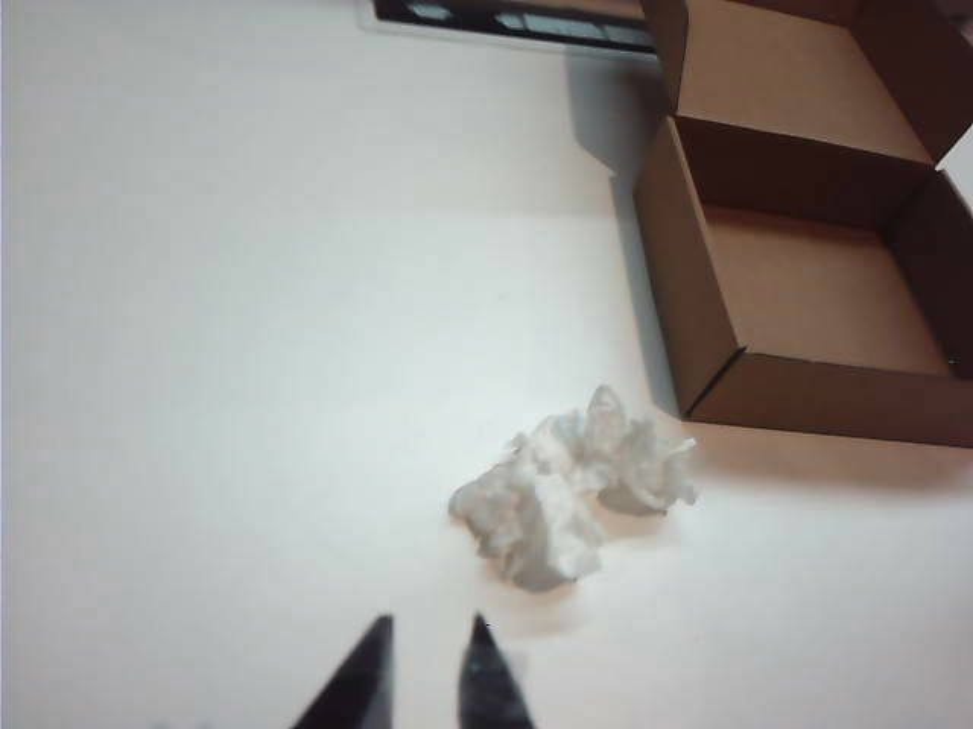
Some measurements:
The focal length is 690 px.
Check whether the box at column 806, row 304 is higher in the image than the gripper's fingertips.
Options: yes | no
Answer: yes
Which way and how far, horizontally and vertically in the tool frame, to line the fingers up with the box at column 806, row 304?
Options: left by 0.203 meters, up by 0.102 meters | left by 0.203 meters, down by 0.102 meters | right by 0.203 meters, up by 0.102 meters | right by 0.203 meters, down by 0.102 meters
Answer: right by 0.203 meters, down by 0.102 meters
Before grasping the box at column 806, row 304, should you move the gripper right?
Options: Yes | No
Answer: Yes
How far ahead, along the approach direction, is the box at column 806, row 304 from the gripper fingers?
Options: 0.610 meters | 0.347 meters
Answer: 0.347 meters
